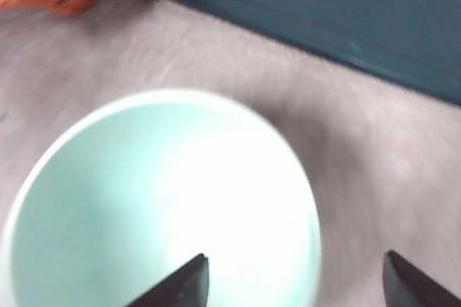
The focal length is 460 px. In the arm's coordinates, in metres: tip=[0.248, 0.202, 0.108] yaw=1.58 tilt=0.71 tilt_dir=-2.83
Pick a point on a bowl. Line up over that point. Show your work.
Bowl: pixel (166, 177)
Where the gripper would land: (344, 281)
Error right in the image ≈ -0.084 m
Error up in the image ≈ 0.047 m
Image right, in the arm's axes = (cos(yaw), sin(yaw)) = (cos(1.58), sin(1.58)) = (-0.009, 1.000)
Image up, in the arm's axes = (-sin(yaw), cos(yaw)) = (-1.000, -0.009)
Move = error right × image right + error up × image up = -0.084 × (-0.009, 1.000) + 0.047 × (-1.000, -0.009) = (-0.046, -0.084) m
Goal = tip + move = (0.248, 0.202) + (-0.046, -0.084) = (0.202, 0.118) m
Distance to move = √((-0.046)² + (-0.084)²) = 0.096 m
Lined up before moving (within 0.02 m)? 0.096 ≥ 0.02, so no
